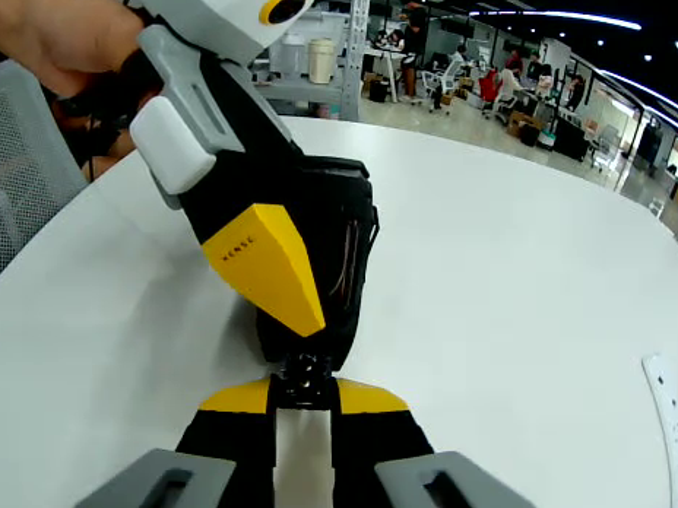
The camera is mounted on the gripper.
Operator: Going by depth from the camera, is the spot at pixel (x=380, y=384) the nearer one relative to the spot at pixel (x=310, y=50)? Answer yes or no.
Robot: Yes.
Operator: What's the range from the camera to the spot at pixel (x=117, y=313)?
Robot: 15.2cm.
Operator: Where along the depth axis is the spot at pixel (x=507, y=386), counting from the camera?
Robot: 15.3cm.
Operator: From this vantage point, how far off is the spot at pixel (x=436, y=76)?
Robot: 361.2cm.
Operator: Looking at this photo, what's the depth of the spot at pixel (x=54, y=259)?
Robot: 16.8cm.
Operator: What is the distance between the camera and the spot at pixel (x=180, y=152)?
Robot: 7.8cm.
